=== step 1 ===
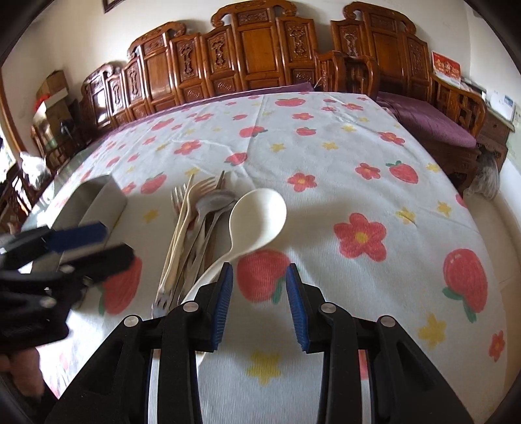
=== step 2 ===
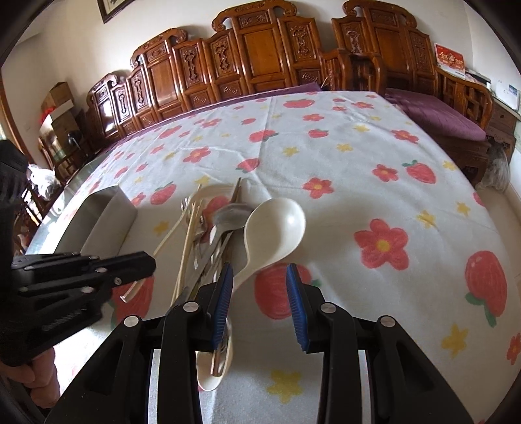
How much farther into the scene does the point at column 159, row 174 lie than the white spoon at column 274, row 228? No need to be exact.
Close to 16 cm.
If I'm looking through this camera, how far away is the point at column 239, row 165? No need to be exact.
The depth is 28 cm.
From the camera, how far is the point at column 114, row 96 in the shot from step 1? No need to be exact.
Depth: 108 cm.
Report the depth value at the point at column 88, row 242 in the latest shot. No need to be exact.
Looks like 17 cm.
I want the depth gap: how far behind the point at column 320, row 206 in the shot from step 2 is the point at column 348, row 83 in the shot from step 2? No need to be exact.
Close to 30 cm.
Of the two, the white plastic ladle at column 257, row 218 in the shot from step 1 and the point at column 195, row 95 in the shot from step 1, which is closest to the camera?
Closer: the white plastic ladle at column 257, row 218 in the shot from step 1
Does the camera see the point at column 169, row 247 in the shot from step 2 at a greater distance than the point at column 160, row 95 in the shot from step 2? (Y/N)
N.
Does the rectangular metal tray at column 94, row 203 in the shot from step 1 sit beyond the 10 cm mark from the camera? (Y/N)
Y.
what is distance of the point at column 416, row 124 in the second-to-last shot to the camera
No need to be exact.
Its depth is about 52 cm.
